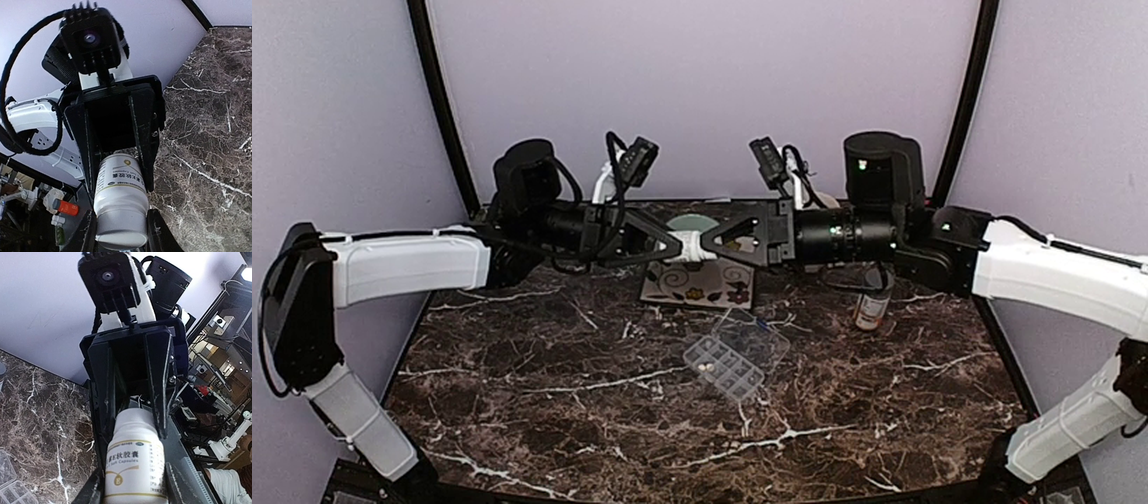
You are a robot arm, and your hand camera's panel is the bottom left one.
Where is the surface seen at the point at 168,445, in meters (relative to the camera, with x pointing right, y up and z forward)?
(0.189, -0.300, 0.748)

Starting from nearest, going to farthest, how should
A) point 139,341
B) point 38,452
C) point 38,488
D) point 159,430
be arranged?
point 159,430 < point 139,341 < point 38,488 < point 38,452

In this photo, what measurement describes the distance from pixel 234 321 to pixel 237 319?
22mm

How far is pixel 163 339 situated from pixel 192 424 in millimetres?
3241

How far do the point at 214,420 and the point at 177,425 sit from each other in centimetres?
300.2

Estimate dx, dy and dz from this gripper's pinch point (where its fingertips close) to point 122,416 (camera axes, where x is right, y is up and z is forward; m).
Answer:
(-0.007, 0.031, 0.019)

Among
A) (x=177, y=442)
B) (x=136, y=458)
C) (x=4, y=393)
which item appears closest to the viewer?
(x=136, y=458)

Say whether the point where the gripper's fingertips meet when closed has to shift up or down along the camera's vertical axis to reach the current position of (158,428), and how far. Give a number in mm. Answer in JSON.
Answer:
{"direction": "up", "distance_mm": 25}

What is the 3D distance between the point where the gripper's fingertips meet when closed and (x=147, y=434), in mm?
24

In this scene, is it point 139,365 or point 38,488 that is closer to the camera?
point 139,365

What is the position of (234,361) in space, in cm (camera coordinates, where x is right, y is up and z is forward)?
(333.7, 53.1, 485.4)

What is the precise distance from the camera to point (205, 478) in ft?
2.255

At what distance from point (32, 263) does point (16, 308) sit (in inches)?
6.95

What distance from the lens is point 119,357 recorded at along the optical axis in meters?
0.159

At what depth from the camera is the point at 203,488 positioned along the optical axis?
620 millimetres

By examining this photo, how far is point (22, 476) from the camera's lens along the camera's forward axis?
295mm

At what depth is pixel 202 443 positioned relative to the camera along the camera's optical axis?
932 millimetres

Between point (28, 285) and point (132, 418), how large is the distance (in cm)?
65.9

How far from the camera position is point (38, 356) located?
26.92 inches

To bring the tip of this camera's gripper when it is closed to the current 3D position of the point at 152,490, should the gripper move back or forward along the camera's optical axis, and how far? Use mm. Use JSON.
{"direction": "back", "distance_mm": 23}

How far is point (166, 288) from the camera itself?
18.8 cm

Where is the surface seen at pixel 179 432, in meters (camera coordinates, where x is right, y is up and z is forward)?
(0.286, -0.296, 0.912)

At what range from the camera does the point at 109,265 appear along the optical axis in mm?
101

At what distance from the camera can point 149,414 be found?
0.113m

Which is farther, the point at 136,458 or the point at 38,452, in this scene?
the point at 38,452

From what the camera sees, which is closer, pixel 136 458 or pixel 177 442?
pixel 136 458

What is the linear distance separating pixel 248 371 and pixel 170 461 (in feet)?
18.134
